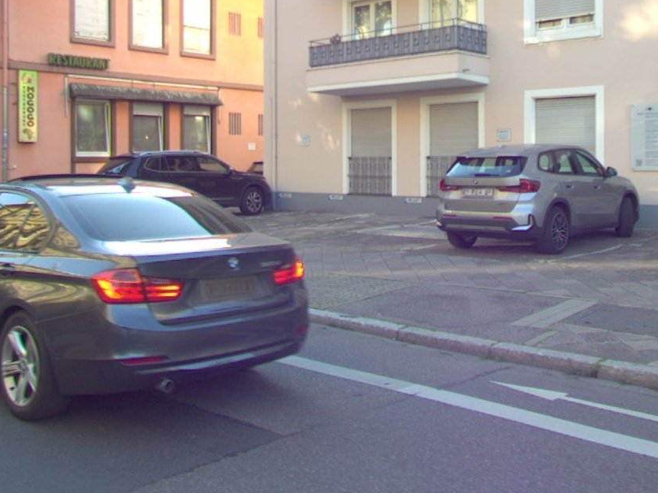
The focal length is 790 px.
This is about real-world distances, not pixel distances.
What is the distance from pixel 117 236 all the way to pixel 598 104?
12.5 metres

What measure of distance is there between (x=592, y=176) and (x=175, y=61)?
701 inches

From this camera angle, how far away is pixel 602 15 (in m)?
14.7

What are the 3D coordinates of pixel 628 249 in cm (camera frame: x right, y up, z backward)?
(467, -4, -1212)

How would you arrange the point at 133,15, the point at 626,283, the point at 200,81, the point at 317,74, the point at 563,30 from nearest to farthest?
the point at 626,283, the point at 563,30, the point at 317,74, the point at 133,15, the point at 200,81

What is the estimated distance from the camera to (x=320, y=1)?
782 inches

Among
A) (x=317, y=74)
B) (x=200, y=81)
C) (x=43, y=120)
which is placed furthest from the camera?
(x=200, y=81)

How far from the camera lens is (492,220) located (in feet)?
36.6

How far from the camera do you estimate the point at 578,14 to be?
49.5 feet

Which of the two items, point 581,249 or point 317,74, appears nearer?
point 581,249

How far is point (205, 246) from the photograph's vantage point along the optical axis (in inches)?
184

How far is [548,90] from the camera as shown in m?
15.6

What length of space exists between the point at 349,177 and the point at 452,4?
4930 mm

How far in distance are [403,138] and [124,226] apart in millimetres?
14121

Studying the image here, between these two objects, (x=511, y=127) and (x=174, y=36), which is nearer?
(x=511, y=127)

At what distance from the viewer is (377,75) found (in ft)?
56.3

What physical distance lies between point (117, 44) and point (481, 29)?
13.3 meters

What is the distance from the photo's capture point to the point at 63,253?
4.67m

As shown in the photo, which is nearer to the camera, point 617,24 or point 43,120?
point 617,24

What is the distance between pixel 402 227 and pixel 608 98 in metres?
4.75

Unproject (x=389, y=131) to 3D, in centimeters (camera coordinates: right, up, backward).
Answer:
(146, 269, -1872)

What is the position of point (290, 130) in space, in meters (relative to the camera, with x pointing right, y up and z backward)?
(-1.03, 3.02, -20.96)

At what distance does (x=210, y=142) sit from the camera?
27.9 metres
